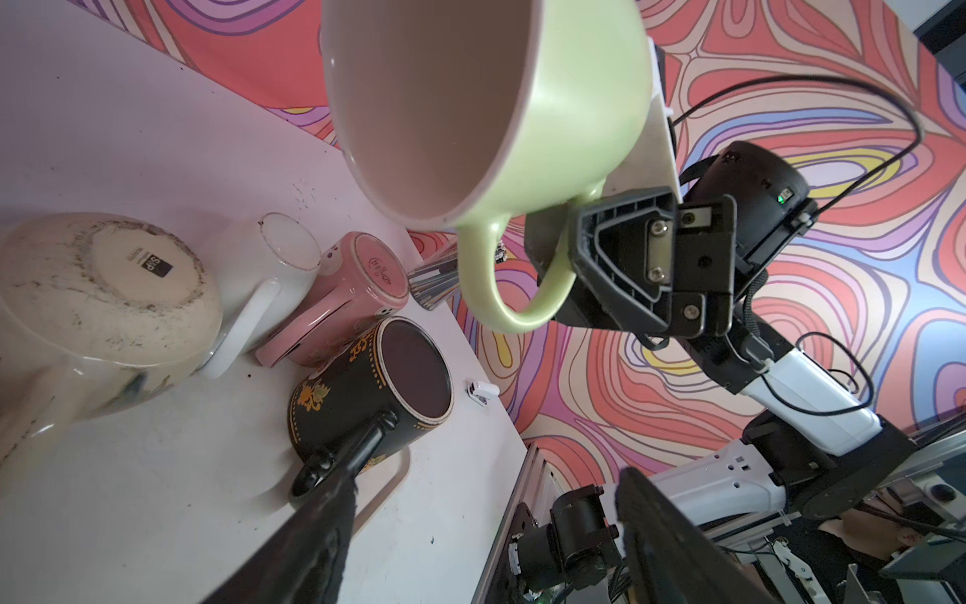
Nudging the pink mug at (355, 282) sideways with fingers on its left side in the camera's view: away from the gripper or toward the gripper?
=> toward the gripper
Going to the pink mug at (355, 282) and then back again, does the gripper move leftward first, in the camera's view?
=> yes
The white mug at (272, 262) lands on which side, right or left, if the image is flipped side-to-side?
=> right
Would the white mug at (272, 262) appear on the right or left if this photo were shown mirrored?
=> right
